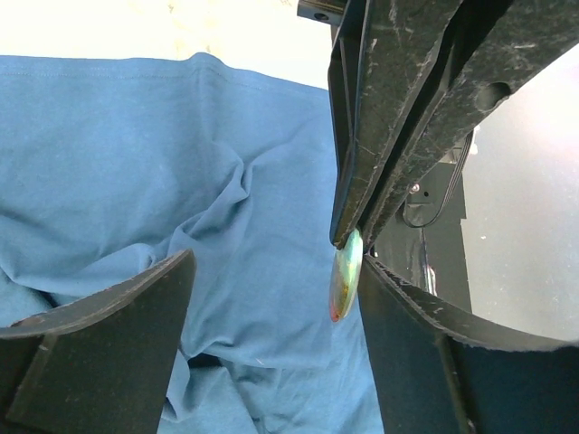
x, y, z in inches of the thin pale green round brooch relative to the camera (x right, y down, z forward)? 0.9, 0.7, 5.2
